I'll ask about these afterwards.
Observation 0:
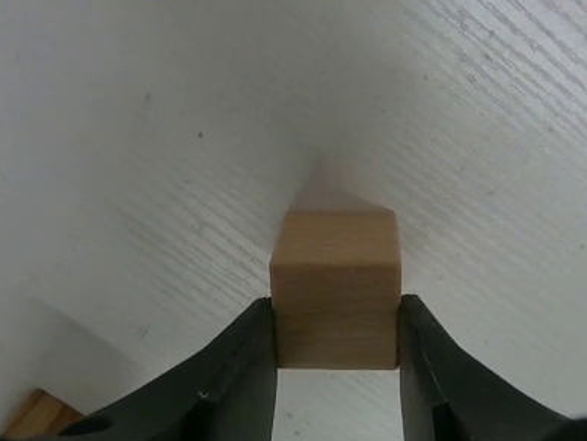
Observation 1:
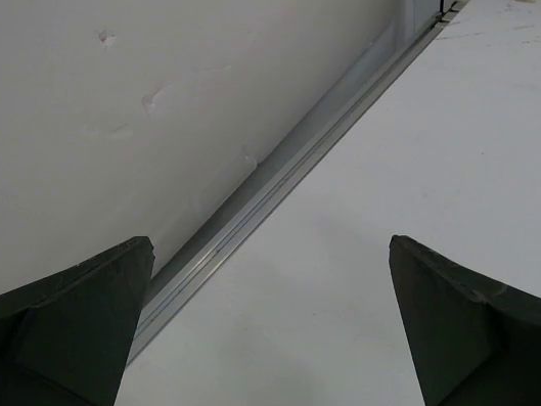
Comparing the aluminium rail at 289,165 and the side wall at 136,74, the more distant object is the aluminium rail.
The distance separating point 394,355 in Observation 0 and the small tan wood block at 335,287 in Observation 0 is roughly 0.023m.
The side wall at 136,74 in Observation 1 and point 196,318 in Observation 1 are 0.192m apart.
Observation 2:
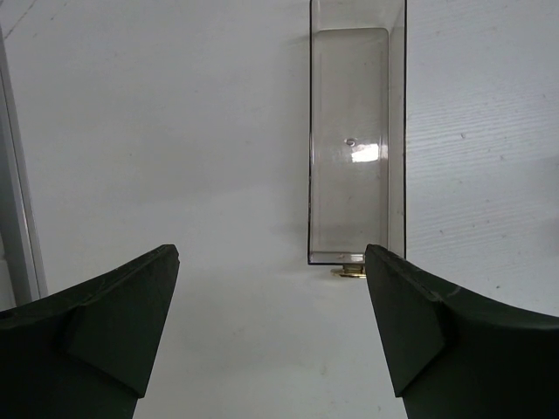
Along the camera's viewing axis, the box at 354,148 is 0.334m out.
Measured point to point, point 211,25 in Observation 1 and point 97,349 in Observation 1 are 0.300m apart.
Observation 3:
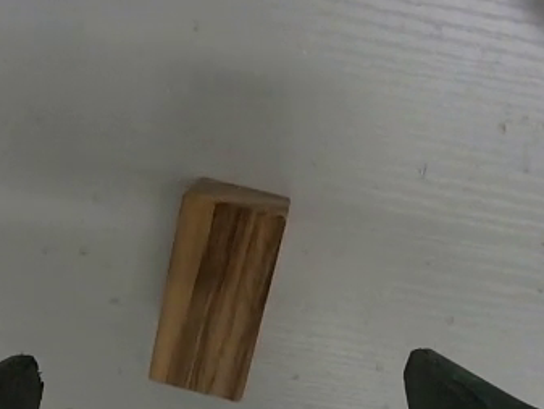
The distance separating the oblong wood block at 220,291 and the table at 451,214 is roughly 0.076m.
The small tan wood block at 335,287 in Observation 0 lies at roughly 0.136m from the camera.
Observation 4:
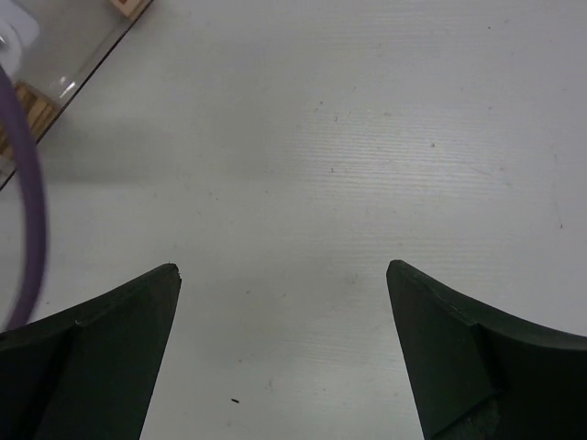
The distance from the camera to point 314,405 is 0.319m.
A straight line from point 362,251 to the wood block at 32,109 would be 0.311m long.
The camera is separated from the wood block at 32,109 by 0.311m.
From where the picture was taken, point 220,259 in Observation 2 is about 0.350m away.
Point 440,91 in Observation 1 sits 0.408m from the camera.
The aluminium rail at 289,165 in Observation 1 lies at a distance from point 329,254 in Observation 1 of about 0.111m.
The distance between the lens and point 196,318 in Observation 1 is 0.306m.
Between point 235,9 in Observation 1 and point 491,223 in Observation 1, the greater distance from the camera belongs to point 235,9 in Observation 1.
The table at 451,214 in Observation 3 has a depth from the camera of 0.201m.
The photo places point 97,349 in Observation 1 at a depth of 0.110m.
